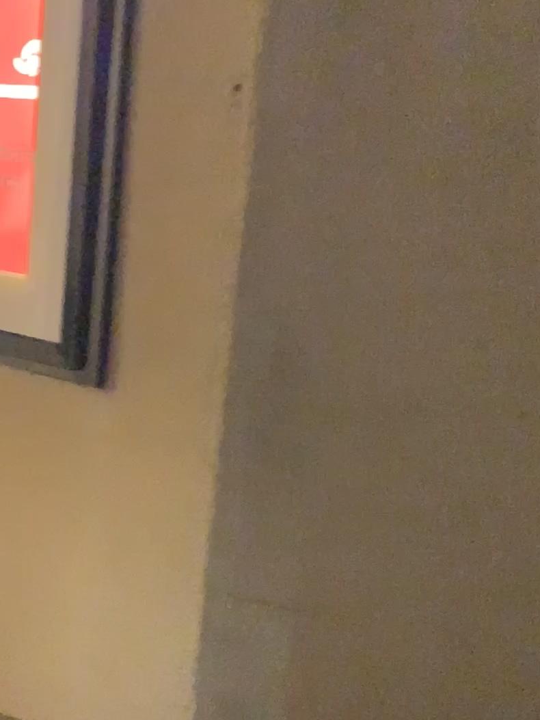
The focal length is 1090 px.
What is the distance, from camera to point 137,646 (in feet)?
4.96

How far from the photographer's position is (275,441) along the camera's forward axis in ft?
4.52

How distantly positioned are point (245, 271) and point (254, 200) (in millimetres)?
88

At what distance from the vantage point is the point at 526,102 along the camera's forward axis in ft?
4.71

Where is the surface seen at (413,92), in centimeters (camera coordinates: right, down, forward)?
(17, -32, 135)

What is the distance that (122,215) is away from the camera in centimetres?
145

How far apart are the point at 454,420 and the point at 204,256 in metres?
0.40

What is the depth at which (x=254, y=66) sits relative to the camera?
133 centimetres

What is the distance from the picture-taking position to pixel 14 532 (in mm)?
1655

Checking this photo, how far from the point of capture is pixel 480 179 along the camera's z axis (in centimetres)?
142

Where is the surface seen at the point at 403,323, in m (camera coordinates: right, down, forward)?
(0.17, -0.05, 1.40)

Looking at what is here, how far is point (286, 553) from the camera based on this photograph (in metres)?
1.39

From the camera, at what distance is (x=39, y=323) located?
154 centimetres

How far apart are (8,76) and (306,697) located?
41.1 inches

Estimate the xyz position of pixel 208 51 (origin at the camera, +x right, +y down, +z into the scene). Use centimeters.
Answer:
(-8, -38, 137)
